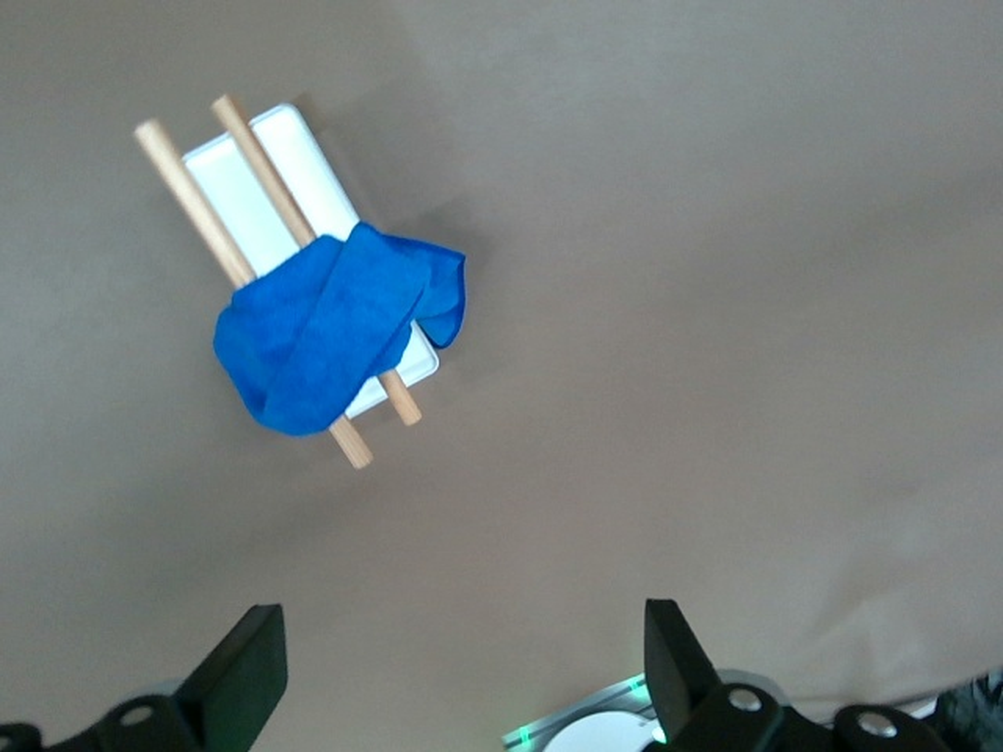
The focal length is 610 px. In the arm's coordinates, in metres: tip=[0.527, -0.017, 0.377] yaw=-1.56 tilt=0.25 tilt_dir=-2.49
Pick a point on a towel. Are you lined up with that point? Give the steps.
Towel: pixel (322, 325)
Spot straight below the gripper: (425, 334)
Gap right in the picture ≈ -0.066 m
Gap up in the picture ≈ 0.037 m
Picture right, in the arm's axes = (cos(yaw), sin(yaw)) = (cos(-1.56), sin(-1.56)) = (0.011, -1.000)
Picture up, in the arm's axes = (-sin(yaw), cos(yaw)) = (1.000, 0.011)
Move = gap right × picture right + gap up × picture up = -0.066 × (0.011, -1.000) + 0.037 × (1.000, 0.011) = (0.036, 0.066) m
Target = tip + move = (0.527, -0.017) + (0.036, 0.066) = (0.563, 0.049) m
Length of the move = √(0.036² + 0.066²) = 0.075 m
Lined up (within 0.02 m)? 0.075 ≥ 0.02, so no
